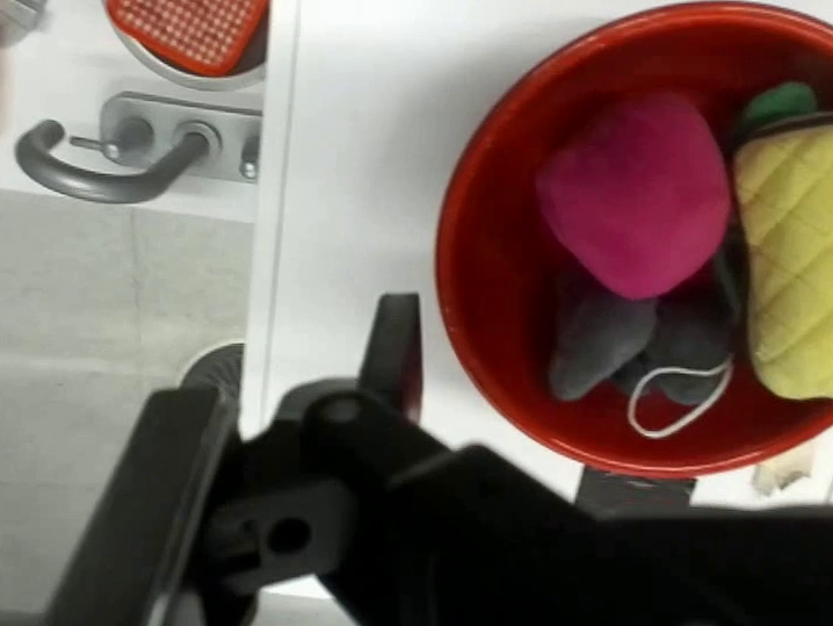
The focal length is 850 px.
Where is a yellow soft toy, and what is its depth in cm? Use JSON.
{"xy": [823, 261], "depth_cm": 23.9}
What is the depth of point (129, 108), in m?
0.67
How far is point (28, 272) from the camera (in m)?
1.22
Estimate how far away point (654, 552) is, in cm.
8.0
